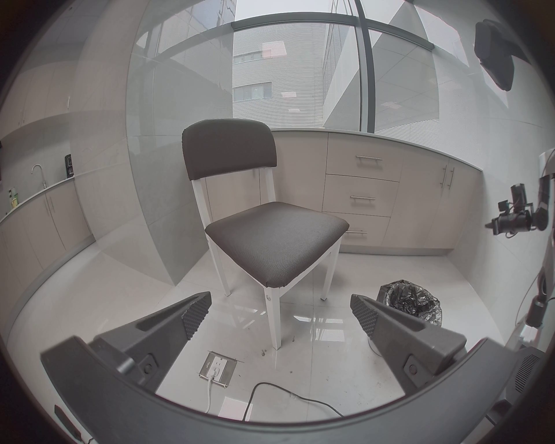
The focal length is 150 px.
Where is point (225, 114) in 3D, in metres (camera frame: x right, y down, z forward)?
(-0.433, -0.913, 1.067)

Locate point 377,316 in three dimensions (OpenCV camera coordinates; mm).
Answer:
(54, 51, 63)

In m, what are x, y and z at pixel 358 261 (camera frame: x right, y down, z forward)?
(0.569, 0.275, 0.952)

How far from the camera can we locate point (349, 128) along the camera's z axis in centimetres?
108.8

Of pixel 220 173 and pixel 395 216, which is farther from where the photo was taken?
pixel 395 216

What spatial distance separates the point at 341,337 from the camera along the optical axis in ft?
1.669

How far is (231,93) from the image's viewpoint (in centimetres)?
107.6

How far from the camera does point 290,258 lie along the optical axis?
0.327m

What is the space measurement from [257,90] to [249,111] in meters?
0.209

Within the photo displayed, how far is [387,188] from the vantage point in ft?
2.418

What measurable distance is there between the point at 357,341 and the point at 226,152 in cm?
91.2

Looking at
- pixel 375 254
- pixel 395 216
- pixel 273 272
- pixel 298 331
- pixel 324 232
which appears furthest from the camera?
pixel 375 254

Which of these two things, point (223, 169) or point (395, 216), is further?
point (395, 216)

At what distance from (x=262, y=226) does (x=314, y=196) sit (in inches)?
19.39

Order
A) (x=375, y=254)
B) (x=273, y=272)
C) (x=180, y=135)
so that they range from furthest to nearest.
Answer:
(x=375, y=254) > (x=180, y=135) > (x=273, y=272)

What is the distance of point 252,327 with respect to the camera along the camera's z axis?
0.572 metres

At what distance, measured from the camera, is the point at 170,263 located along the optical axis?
71.5 cm

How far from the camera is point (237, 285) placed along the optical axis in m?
0.793

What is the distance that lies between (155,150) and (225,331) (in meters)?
0.884

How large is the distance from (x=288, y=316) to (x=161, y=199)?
0.842m

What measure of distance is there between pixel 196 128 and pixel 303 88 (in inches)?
45.70

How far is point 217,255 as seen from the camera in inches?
23.65

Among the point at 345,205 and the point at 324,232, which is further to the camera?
the point at 345,205
